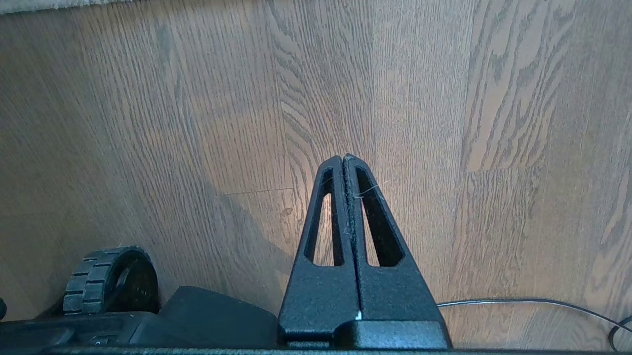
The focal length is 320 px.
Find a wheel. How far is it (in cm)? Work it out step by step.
Pixel: (112, 282)
Edge pixels: (68, 281), (156, 279)
Span in the image = √((156 − 68)² + (281 − 279)²) = 88 px
Actual span ≈ 12.5 cm
Depth = focal length × actual span ÷ span in the image = 320 × 12.5 ÷ 88 = 45.5 cm
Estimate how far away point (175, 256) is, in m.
0.536
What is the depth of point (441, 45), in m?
0.398
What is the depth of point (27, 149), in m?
0.458
